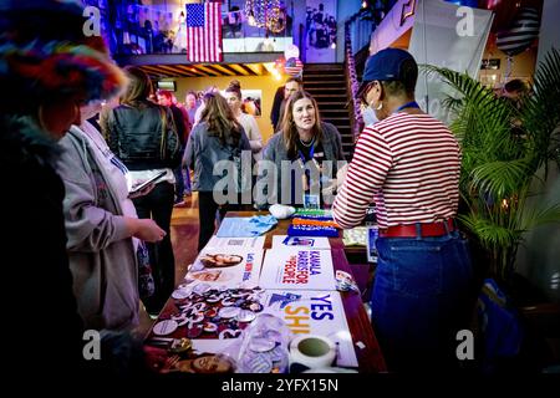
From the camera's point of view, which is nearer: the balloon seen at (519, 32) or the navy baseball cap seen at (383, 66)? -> The navy baseball cap.
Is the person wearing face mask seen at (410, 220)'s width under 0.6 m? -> Yep.
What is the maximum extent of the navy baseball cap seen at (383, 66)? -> About 0.24 m.
